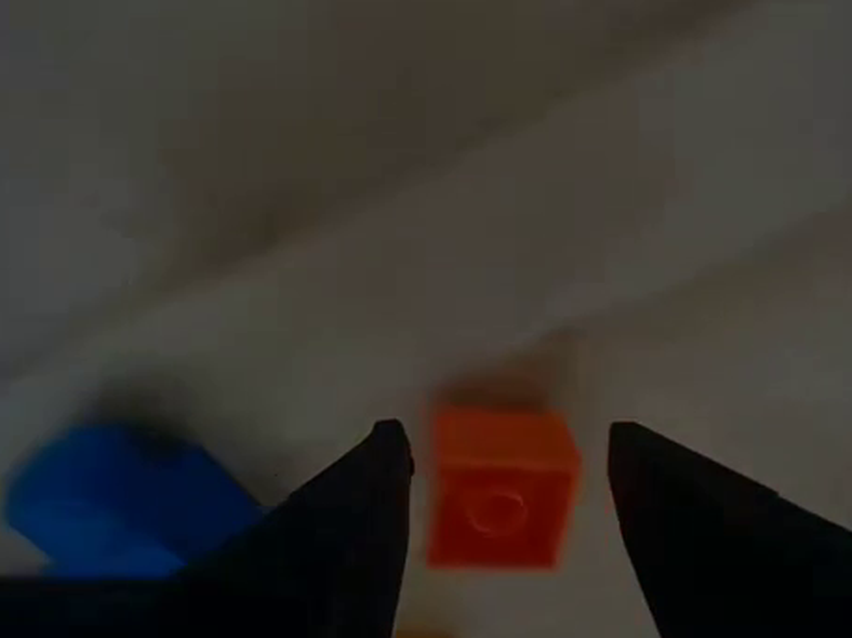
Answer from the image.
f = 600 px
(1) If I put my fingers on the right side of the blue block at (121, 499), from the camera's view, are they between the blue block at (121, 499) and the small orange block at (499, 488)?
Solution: Yes.
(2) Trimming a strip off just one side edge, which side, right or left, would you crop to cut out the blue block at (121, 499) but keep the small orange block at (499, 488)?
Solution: Left.
